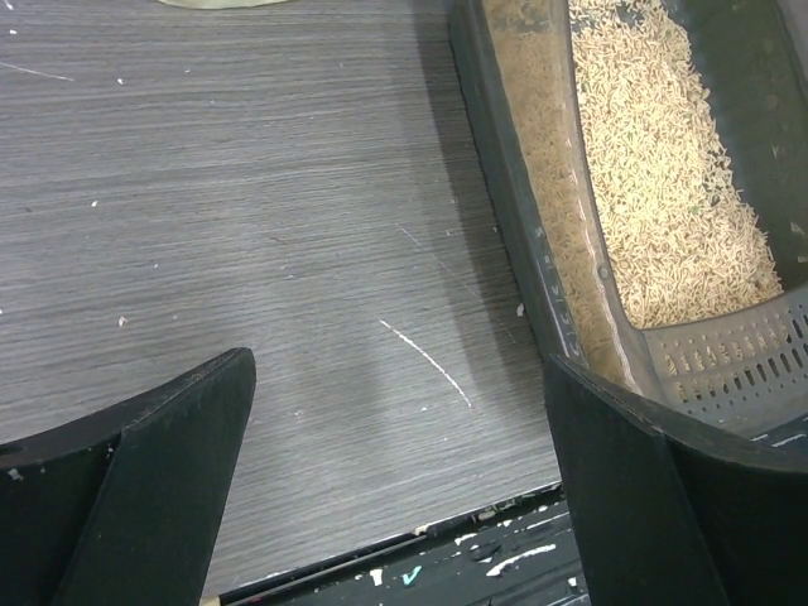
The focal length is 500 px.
### Which way should the end effector shift to line up with the litter box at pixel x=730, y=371, left or right?
right

### How much does the wrist need to advance for the fingertips to be even with the litter box? I need it in centimeters.
6.7

